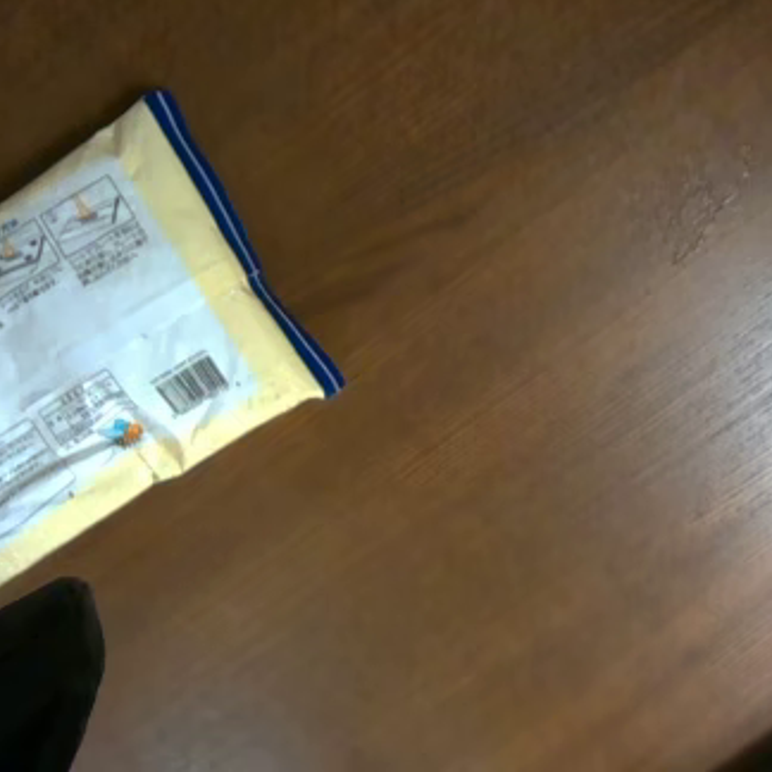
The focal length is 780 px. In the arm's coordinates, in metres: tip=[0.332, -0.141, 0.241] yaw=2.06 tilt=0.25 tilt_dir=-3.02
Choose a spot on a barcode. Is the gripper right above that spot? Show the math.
Barcode: at (194, 380)
Going straight down, the gripper lands at: (419, 312)
Error right in the picture: about -0.091 m
Error up in the picture: about -0.022 m
Picture right, in the arm's axes = (cos(yaw), sin(yaw)) = (cos(2.06), sin(2.06)) = (-0.470, 0.883)
Picture up, in the arm's axes = (-sin(yaw), cos(yaw)) = (-0.883, -0.470)
Move = error right * picture right + error up * picture up = -0.091 * (-0.470, 0.883) + (-0.022) * (-0.883, -0.470) = (0.062, -0.070) m
Target = tip + move = (0.332, -0.141) + (0.062, -0.070) = (0.394, -0.211) m
Length of the move = sqrt(0.062^2 + (-0.070)^2) = 0.094 m
Lined up (within 0.02 m)? 0.094 >= 0.02, so no
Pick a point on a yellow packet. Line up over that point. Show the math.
Yellow packet: at (82, 344)
Going straight down, the gripper lands at: (419, 312)
Error right in the picture: about -0.133 m
Error up in the picture: about -0.007 m
Picture right, in the arm's axes = (cos(yaw), sin(yaw)) = (cos(2.06), sin(2.06)) = (-0.470, 0.883)
Picture up, in the arm's axes = (-sin(yaw), cos(yaw)) = (-0.883, -0.470)
Move = error right * picture right + error up * picture up = -0.133 * (-0.470, 0.883) + (-0.007) * (-0.883, -0.470) = (0.069, -0.114) m
Target = tip + move = (0.332, -0.141) + (0.069, -0.114) = (0.401, -0.255) m
Length of the move = sqrt(0.069^2 + (-0.114)^2) = 0.133 m
Already lined up (within 0.02 m)? 0.133 >= 0.02, so no
